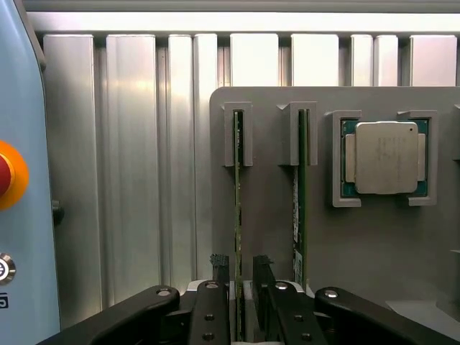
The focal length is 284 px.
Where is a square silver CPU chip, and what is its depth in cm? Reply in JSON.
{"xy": [381, 157], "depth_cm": 16.7}
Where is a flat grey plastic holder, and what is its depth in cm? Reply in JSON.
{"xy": [269, 216], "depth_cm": 18.1}
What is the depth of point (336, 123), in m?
0.17
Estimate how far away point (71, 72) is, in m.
0.18
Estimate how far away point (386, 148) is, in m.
0.17
